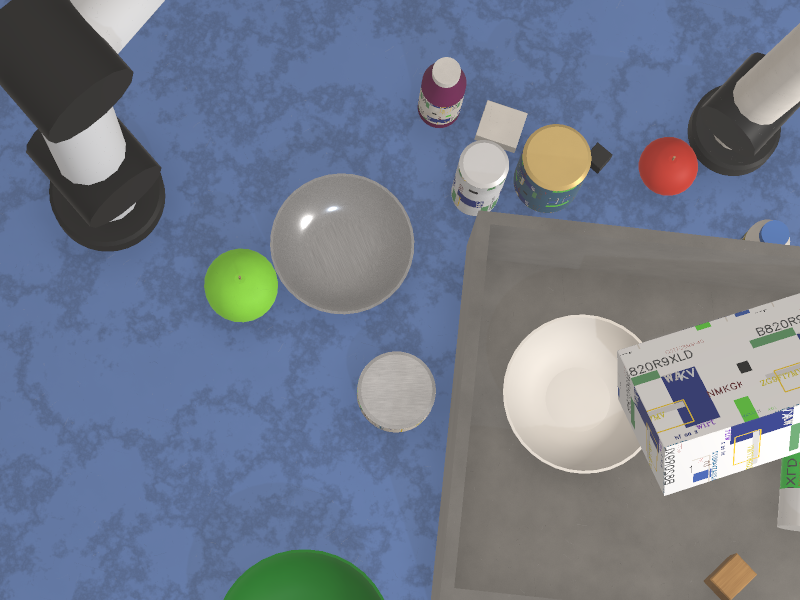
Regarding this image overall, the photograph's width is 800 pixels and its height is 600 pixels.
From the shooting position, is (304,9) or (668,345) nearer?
(668,345)

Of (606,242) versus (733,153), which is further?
(733,153)

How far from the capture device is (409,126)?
2.314m

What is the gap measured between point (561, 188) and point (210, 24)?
45.0 centimetres

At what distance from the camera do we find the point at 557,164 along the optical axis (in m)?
2.199

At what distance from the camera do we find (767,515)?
2245 millimetres

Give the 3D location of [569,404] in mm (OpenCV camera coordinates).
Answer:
(185, 114, 2255)

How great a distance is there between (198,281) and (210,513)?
0.256m

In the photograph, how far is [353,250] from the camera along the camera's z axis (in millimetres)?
2280

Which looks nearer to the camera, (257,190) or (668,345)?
(668,345)

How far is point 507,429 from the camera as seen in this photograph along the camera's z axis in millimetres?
2251

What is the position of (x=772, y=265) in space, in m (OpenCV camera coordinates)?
(0.392, -0.036, 2.170)

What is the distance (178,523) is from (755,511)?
0.626 meters

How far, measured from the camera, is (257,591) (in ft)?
7.168

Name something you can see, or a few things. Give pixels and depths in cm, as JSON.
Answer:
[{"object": "block", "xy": [730, 577], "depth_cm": 219.0}, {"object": "can", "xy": [479, 177], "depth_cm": 216.8}]

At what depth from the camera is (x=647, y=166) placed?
7.435 ft

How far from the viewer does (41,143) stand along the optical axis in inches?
82.32

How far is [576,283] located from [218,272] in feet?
1.305
